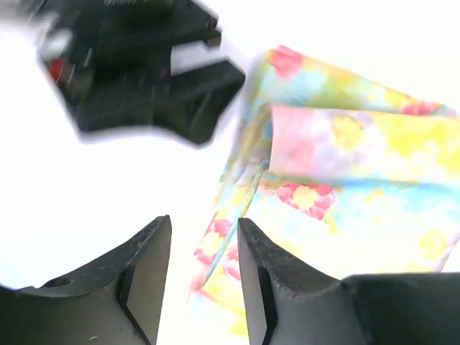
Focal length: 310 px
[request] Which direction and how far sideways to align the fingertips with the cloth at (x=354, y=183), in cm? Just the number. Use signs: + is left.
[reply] -12.3
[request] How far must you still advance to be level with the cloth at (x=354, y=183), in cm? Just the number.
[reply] 8.6
